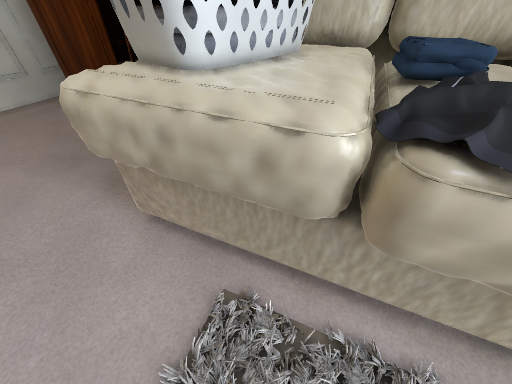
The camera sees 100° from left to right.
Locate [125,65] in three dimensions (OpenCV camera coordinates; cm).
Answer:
(-33.2, -32.2, 55.2)

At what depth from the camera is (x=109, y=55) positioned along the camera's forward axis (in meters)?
1.34

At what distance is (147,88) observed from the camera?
420 mm

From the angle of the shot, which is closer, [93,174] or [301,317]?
[301,317]

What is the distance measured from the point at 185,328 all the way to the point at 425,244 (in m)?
0.56

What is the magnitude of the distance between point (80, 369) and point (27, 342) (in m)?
0.17

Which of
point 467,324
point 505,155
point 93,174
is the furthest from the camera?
point 93,174

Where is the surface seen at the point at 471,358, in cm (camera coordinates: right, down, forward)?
(51.2, 39.6, 51.5)

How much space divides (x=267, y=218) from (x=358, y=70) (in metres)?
0.44

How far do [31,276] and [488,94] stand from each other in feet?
3.96

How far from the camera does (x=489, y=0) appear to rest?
2.290ft

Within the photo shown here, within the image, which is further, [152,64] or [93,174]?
[93,174]

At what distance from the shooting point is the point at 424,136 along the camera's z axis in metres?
0.29

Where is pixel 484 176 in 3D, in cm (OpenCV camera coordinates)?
(26.3, -1.8, 25.0)

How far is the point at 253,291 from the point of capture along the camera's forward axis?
0.63 meters

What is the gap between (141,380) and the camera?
48.1 centimetres

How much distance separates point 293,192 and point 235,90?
212mm

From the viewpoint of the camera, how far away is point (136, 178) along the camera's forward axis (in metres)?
0.68

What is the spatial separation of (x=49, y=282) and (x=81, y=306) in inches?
6.04

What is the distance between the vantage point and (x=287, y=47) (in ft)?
2.22

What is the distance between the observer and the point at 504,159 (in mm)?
247

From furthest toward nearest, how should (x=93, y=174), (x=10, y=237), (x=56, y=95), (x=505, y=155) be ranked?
(x=56, y=95), (x=93, y=174), (x=10, y=237), (x=505, y=155)

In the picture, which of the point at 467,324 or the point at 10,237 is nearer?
the point at 467,324
